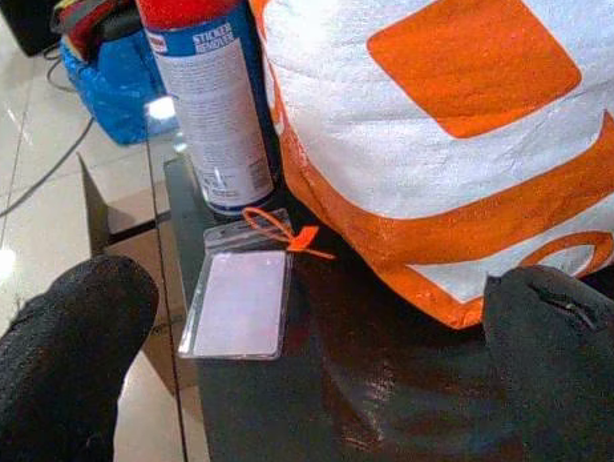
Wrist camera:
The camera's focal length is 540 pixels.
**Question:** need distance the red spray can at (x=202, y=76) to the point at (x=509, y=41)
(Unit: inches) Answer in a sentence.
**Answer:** The straight-line distance between the red spray can at (x=202, y=76) and the point at (x=509, y=41) is 7.5 in.

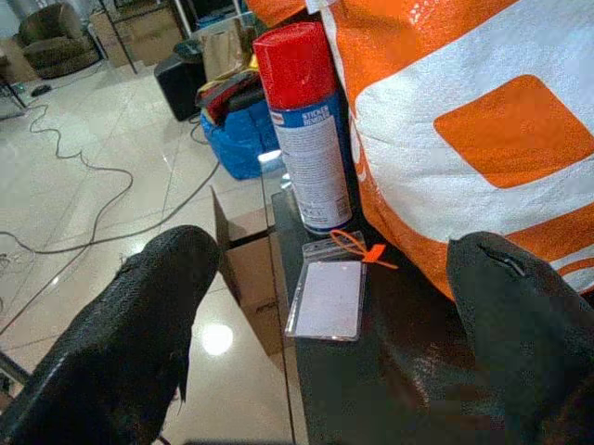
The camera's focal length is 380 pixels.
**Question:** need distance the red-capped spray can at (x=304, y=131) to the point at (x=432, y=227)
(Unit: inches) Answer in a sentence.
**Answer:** The straight-line distance between the red-capped spray can at (x=304, y=131) and the point at (x=432, y=227) is 5.7 in.

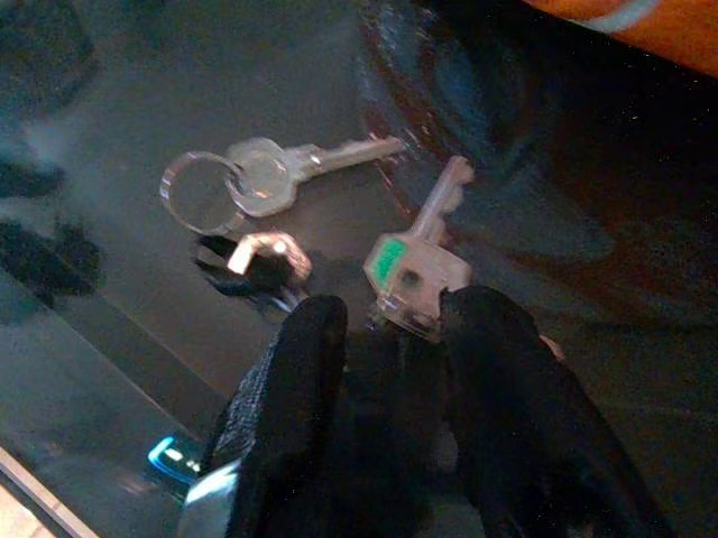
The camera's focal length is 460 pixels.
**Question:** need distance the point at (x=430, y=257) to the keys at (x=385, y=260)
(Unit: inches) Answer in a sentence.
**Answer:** The straight-line distance between the point at (x=430, y=257) and the keys at (x=385, y=260) is 0.5 in.

